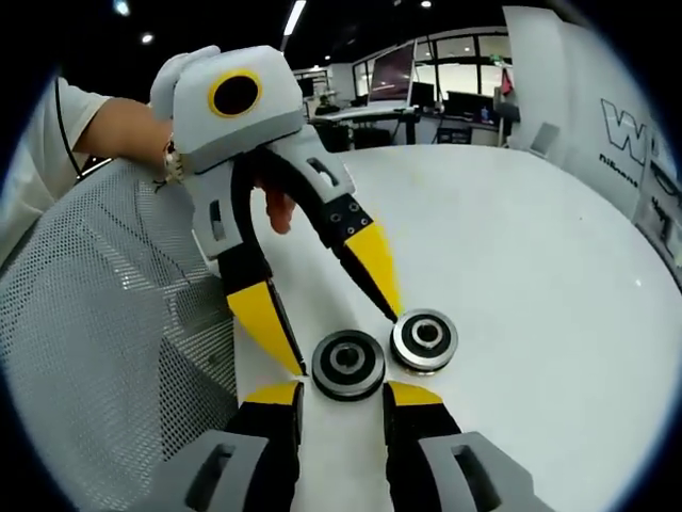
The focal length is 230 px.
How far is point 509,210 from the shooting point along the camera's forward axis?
26.7 centimetres

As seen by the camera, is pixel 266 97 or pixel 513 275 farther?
pixel 513 275

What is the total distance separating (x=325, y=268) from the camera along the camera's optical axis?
0.682ft

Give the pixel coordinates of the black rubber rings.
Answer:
(348, 364)

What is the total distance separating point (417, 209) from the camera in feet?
0.901

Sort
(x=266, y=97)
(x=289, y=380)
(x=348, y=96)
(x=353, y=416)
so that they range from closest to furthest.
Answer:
(x=266, y=97), (x=353, y=416), (x=289, y=380), (x=348, y=96)

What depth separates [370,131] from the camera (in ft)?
7.531

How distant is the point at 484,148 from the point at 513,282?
0.695 meters

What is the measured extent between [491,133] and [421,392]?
255.9cm

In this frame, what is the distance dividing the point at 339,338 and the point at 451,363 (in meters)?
0.076

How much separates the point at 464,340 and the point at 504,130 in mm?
2560

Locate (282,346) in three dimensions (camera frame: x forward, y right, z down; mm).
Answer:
(95, -27, 34)

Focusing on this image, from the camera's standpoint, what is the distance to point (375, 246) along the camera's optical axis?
0.110 m

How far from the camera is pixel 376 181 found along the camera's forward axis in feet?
1.167

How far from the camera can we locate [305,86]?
2531 mm

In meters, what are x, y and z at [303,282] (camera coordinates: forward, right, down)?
(0.197, -0.036, 0.010)

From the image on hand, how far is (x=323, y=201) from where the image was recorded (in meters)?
0.113

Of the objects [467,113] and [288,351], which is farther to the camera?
[467,113]
